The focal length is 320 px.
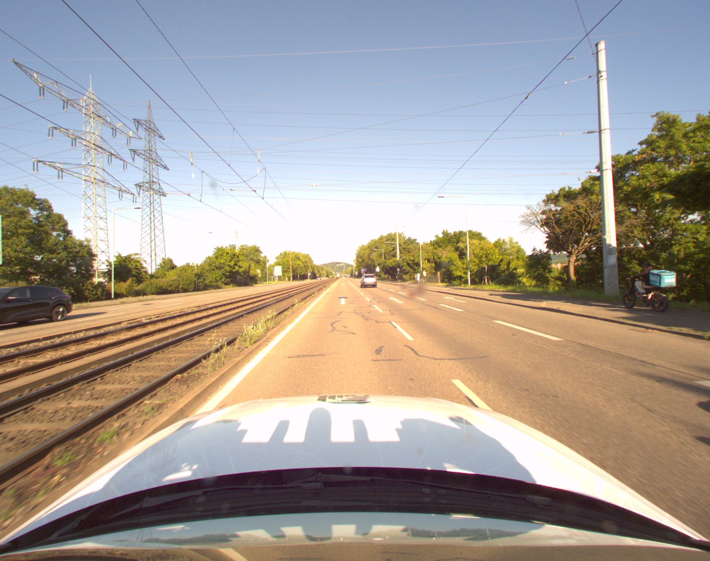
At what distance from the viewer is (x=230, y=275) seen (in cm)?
6406

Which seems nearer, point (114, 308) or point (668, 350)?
point (668, 350)

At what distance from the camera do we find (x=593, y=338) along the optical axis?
296 inches

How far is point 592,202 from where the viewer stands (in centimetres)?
1965

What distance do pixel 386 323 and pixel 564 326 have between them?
484cm

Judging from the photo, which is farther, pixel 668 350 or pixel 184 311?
pixel 184 311

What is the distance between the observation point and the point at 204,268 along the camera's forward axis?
153ft

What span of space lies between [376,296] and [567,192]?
14.8 meters

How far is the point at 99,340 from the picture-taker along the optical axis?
8.90 m

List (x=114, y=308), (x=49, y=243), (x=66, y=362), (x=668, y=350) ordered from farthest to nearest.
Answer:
1. (x=49, y=243)
2. (x=114, y=308)
3. (x=668, y=350)
4. (x=66, y=362)

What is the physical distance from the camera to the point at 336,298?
21074 millimetres

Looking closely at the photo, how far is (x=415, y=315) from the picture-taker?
11773mm

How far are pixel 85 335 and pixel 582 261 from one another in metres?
29.4

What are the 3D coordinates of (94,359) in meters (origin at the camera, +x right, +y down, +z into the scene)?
(-5.12, 1.53, 6.00)

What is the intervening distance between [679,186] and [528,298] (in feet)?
24.2

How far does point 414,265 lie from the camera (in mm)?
51973

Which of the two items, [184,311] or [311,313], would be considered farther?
[184,311]

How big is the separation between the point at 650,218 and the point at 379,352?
20.2 meters

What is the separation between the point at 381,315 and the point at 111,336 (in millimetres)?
8822

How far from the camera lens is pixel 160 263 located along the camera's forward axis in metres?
66.9

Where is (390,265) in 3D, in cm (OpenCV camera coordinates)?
(767, -328, 7008)

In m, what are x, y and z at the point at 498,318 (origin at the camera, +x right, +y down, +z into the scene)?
(4.72, 1.23, 10.79)

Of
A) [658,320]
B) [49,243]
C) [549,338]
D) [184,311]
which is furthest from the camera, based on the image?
[49,243]
